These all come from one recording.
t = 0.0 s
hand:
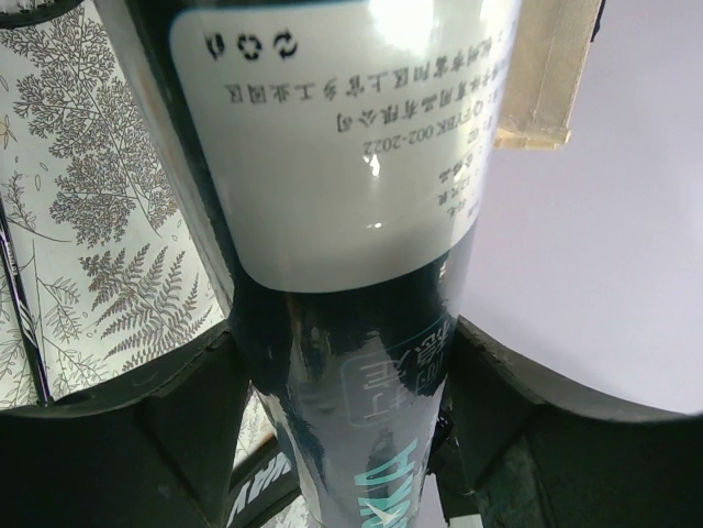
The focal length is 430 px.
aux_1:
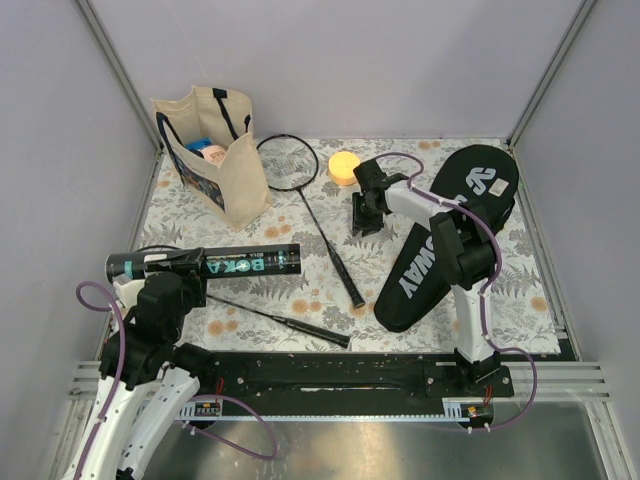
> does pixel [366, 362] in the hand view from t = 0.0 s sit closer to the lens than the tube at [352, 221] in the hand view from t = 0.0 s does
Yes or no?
No.
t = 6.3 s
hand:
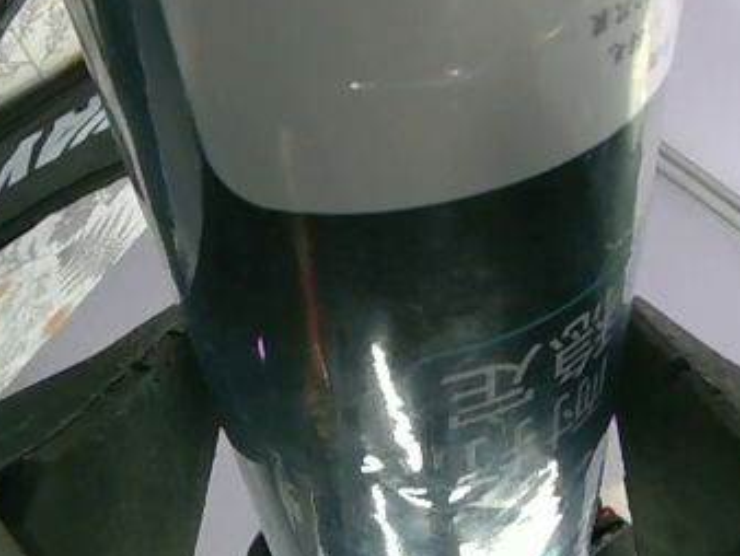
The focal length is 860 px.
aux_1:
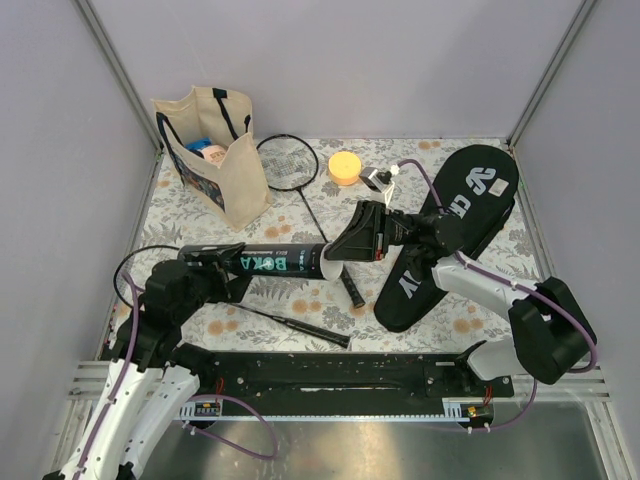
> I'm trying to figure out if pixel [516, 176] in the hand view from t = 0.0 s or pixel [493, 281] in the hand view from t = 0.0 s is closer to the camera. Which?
Pixel [516, 176] in the hand view from t = 0.0 s is in front.
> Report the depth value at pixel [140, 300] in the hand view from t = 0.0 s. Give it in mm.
The camera is 332 millimetres from pixel [140, 300] in the hand view from t = 0.0 s.
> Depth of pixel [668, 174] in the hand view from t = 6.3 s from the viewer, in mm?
Its depth is about 1043 millimetres.
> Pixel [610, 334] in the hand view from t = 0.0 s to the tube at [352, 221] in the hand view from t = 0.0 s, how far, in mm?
Best guess: 869 millimetres.
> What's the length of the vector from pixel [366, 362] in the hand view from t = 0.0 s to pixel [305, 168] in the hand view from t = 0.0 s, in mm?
About 49 millimetres, straight-line.
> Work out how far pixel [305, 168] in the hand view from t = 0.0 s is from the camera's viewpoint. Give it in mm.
64 millimetres from the camera.
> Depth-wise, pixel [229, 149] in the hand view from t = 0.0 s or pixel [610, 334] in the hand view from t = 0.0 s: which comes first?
Pretty sure it's pixel [229, 149] in the hand view from t = 0.0 s.
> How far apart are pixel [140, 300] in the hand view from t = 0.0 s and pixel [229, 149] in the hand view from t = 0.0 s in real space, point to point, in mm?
Close to 310 millimetres.
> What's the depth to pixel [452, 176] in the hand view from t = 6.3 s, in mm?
It's roughly 75 millimetres from the lens.
